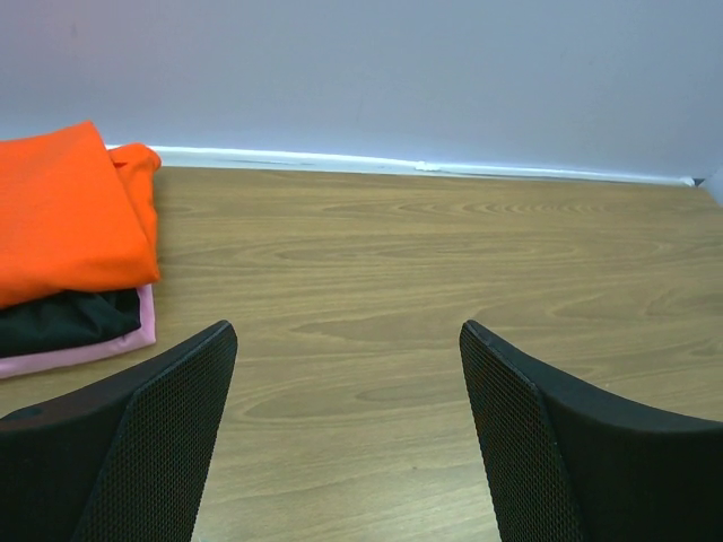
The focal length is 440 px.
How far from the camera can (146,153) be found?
45.0 cm

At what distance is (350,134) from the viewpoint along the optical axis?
22.90 inches

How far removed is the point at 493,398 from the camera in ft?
0.375

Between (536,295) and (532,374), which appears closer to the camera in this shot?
(532,374)

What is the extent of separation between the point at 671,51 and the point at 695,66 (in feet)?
0.191

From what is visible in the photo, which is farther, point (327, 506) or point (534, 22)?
point (534, 22)

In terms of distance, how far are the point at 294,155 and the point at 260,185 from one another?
0.258 ft

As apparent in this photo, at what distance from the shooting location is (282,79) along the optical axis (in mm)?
503

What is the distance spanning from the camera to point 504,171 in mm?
666

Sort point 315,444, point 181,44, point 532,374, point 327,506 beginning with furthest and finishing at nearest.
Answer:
1. point 181,44
2. point 315,444
3. point 327,506
4. point 532,374

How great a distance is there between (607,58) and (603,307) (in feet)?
1.048

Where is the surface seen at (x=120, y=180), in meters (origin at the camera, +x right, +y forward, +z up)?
(-0.214, 0.384, 0.084)

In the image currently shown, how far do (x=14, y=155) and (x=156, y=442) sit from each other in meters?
0.416

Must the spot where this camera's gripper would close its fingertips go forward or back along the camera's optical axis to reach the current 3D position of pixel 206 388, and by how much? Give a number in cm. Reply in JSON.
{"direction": "back", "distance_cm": 2.6}

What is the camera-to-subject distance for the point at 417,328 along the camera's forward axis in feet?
1.487

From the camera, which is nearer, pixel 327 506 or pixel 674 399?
pixel 327 506

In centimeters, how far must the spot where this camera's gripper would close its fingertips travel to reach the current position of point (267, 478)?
24.2

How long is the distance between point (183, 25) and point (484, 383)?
472 millimetres

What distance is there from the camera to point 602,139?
673 millimetres

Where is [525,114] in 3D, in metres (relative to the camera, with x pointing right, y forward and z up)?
(0.223, 0.609, 0.224)

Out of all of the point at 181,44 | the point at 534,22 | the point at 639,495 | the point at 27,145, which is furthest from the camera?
the point at 534,22

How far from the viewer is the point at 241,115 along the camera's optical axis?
53.0 cm

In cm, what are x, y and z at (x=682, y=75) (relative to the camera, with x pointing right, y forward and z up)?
(44.0, 60.4, 27.8)

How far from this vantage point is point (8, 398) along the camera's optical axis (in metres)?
0.333

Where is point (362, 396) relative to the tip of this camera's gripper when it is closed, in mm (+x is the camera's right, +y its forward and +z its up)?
(4, 245, -89)

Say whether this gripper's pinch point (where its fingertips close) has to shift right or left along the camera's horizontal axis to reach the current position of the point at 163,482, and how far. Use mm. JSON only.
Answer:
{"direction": "left", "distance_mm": 38}

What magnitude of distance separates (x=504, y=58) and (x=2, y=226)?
53.7 cm
